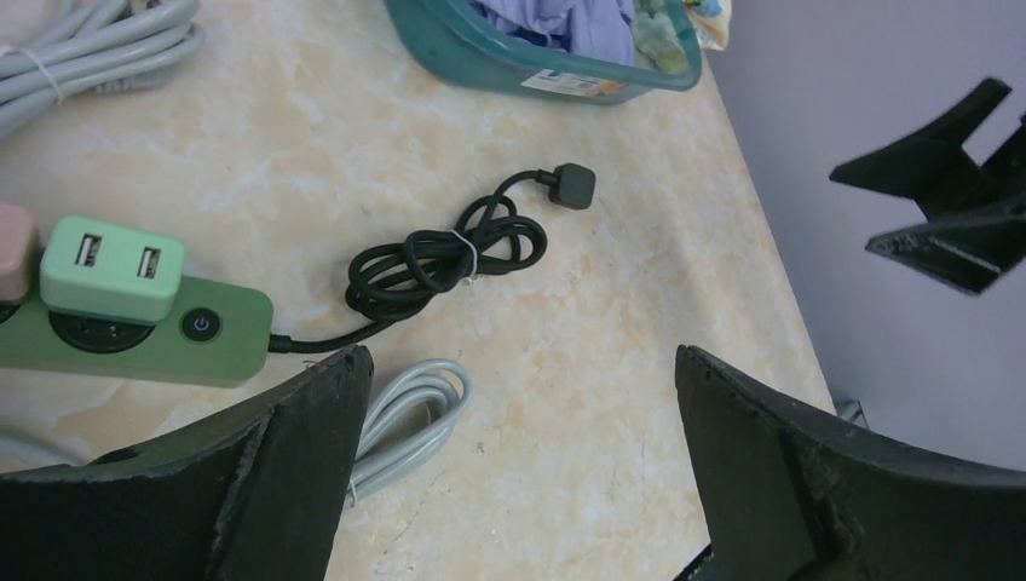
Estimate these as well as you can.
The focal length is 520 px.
Is the loose black plug at pixel 571,184 more than 20 mm in width? Answer yes or no. Yes.
To get to the loose black plug at pixel 571,184 in this view, which way must the light green two-port plug at pixel 113,270 slide, left or right? Right.
The loose black plug at pixel 571,184 doesn't move. Which way, right or left, does the dark green socket strip at pixel 145,333 need to travel in the image to reach it? Right.
is the loose black plug at pixel 571,184 down or up from the dark green socket strip at pixel 145,333 in the photo? one word answer Up.
The loose black plug at pixel 571,184 is fixed in place. Closer to the camera or farther from it: which way does the dark green socket strip at pixel 145,333 have to go to reach it? Farther.
To get the loose black plug at pixel 571,184 over to the light green two-port plug at pixel 113,270, would it have to move closer to the camera or farther from the camera? Closer.
